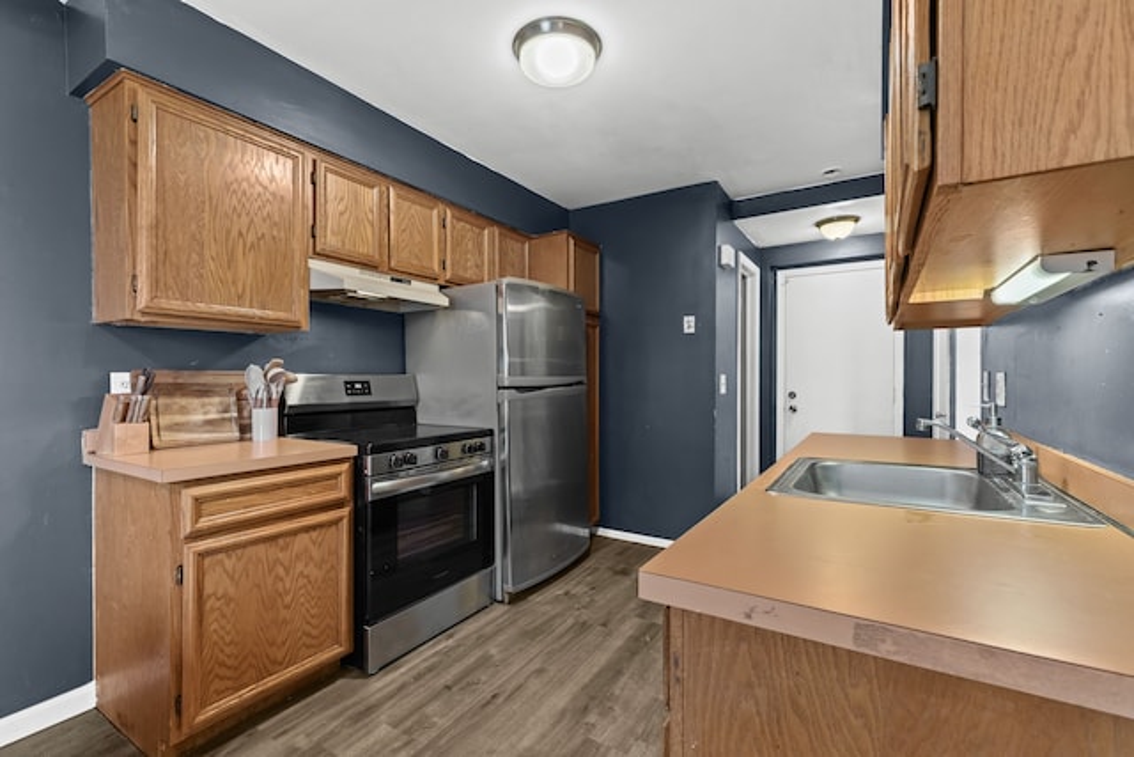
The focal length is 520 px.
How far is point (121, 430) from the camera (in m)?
1.750
